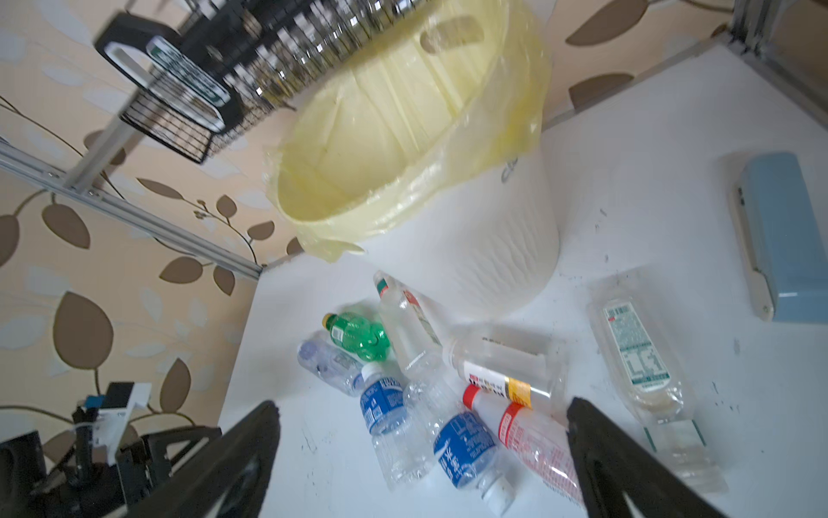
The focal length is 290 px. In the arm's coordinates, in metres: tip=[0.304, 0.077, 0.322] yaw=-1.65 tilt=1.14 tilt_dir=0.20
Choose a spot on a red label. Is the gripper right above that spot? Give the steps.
Red label: pixel (515, 407)
Going straight down, the gripper lands at: (571, 446)
Error right in the image ≈ -0.044 m
Error up in the image ≈ 0.036 m
Image right, in the arm's axes = (cos(yaw), sin(yaw)) = (cos(-1.65), sin(-1.65)) = (-0.079, -0.997)
Image up, in the arm's axes = (-sin(yaw), cos(yaw)) = (0.997, -0.079)
Move = error right × image right + error up × image up = -0.044 × (-0.079, -0.997) + 0.036 × (0.997, -0.079) = (0.039, 0.041) m
New position = tip + move = (0.304, 0.077) + (0.039, 0.041) = (0.343, 0.118) m
Length of the move = √(0.039² + 0.041²) = 0.057 m
Lined up (within 0.02 m)? 0.057 ≥ 0.02, so no
